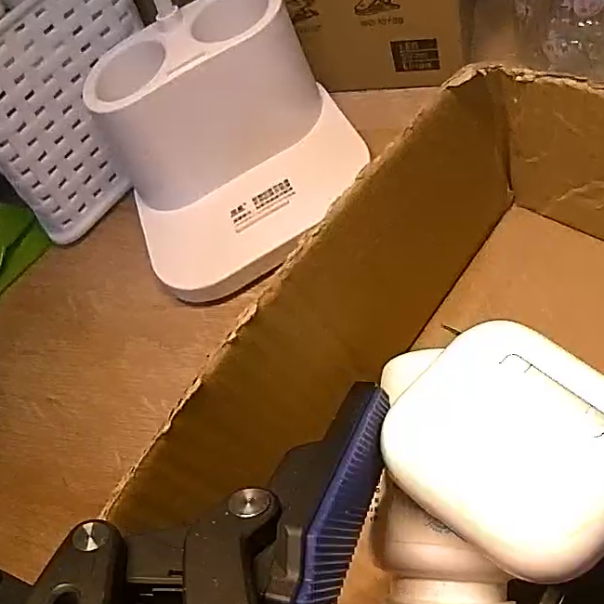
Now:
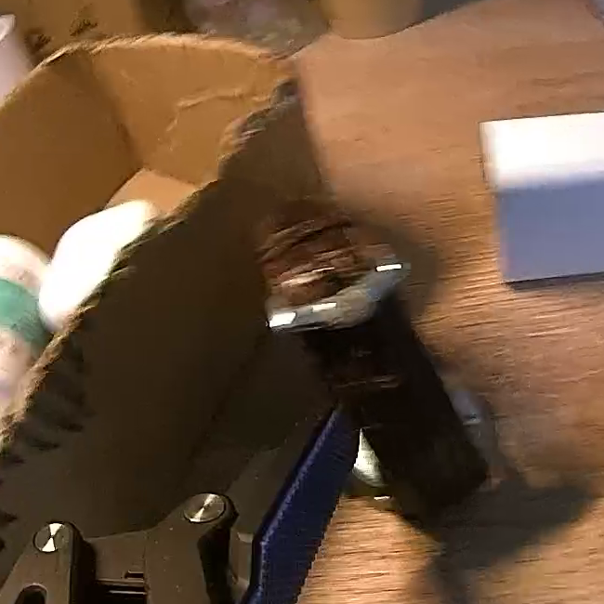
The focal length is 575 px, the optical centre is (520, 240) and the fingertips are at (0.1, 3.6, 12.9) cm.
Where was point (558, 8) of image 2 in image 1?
out of view
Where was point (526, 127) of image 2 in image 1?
out of view
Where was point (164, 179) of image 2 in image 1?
[561, 229]
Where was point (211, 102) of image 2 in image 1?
out of view
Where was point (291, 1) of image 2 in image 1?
out of view
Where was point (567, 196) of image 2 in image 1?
out of view
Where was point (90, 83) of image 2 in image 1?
[492, 111]
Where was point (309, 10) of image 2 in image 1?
out of view
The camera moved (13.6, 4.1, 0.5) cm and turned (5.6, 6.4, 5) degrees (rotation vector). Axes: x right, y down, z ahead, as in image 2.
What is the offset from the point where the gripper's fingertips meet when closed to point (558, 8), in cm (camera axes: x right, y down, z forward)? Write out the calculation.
In image 1: out of view, so can't triangulate
Depth ≈ 29.3 cm
Right of the camera ≈ 2.0 cm
Down from the camera ≈ -12.5 cm
From the fingertips = (right, down, depth) - fingertips = (2.0, -12.5, 29.3) - (0.1, 3.6, 12.9) = (1.9, -16.1, 16.4) cm
If I closed now, would that point be between the fingertips? no
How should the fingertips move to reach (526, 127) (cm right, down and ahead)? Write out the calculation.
In image 1: out of view, so can't triangulate
Depth ≈ 15.1 cm
Right of the camera = (x - centre x) × depth / focal length = (526 - 520) × 15.1 / 575 = 0.2 cm
Down from the camera = (y - centre y) × depth / focal length = (127 - 240) × 15.1 / 575 = -3.0 cm
From the fingertips = (right, down, depth) - fingertips = (0.2, -3.0, 15.1) - (0.1, 3.6, 12.9) = (0.1, -6.6, 2.2) cm
If I closed now, would that point be between the fingertips? no
